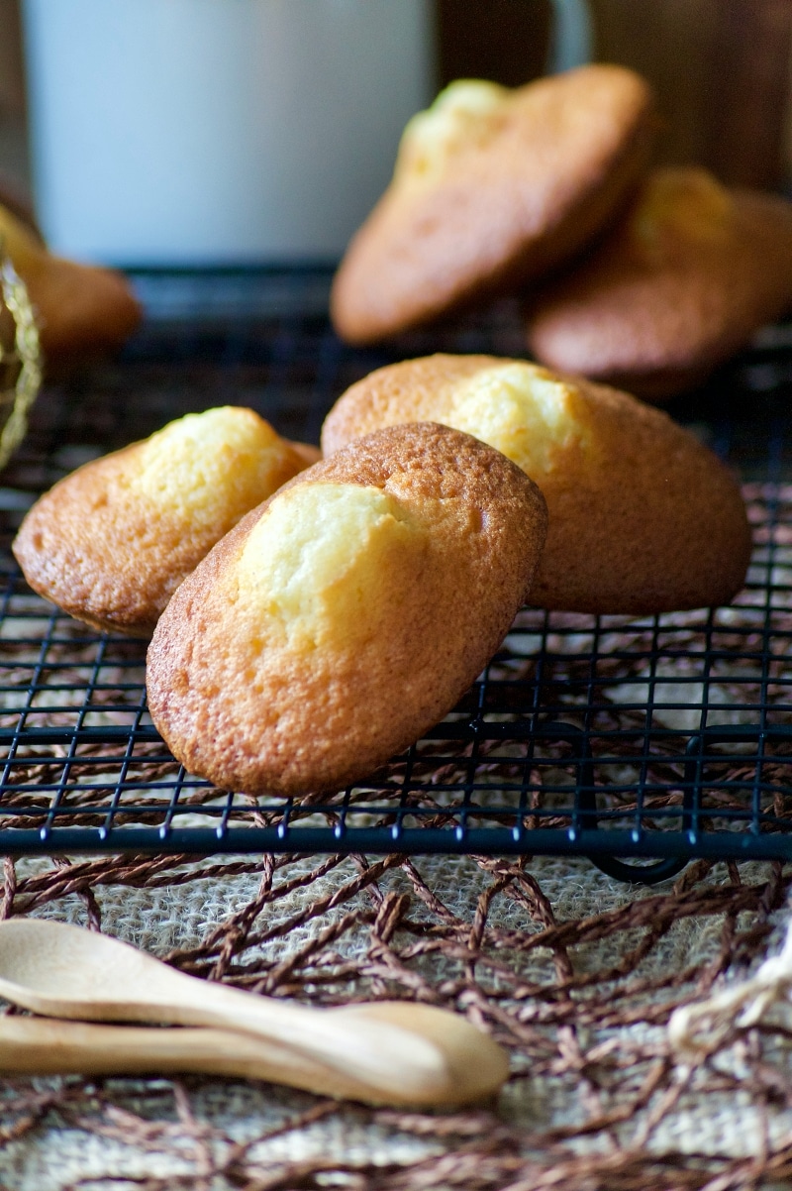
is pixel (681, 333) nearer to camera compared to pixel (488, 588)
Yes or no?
No
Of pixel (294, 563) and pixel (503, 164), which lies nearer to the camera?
Pixel (294, 563)
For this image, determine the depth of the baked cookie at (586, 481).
30.0 cm
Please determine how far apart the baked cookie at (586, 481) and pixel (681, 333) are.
9.4 cm
